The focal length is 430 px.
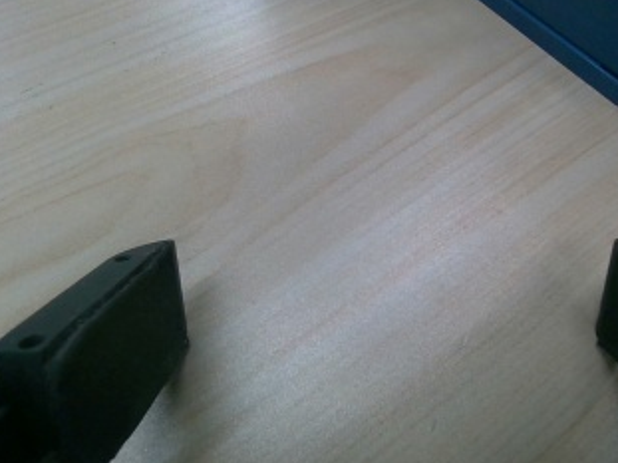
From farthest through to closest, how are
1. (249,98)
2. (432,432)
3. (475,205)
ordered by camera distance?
(249,98) > (475,205) > (432,432)

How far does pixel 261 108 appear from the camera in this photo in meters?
0.129

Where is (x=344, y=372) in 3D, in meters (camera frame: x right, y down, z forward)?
(0.008, 0.031, 0.094)

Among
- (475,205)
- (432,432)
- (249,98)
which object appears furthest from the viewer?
(249,98)

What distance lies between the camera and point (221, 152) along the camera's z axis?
12.3 centimetres

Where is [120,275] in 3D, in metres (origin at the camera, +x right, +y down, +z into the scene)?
(-0.031, 0.007, 0.074)

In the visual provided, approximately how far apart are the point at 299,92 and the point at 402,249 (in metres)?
0.059

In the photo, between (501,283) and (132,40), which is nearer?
(501,283)

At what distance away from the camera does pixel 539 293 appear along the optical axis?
9.7cm

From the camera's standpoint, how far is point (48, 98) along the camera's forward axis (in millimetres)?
138

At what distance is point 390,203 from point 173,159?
0.061 m

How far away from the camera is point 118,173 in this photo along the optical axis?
0.123 metres

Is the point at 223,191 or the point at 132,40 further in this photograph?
the point at 132,40

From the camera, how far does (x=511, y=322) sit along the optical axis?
0.095m

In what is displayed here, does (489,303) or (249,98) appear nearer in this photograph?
(489,303)

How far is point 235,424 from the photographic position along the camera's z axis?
9.1 centimetres

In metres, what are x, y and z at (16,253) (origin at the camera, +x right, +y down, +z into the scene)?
(-0.073, 0.005, 0.114)

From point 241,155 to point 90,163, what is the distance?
0.042 metres

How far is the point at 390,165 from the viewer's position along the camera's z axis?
116 mm

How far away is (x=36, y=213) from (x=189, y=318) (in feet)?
0.174

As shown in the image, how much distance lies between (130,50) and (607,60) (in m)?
0.145

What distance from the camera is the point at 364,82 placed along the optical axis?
5.12 inches

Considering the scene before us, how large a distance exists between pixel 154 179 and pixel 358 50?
0.243 ft
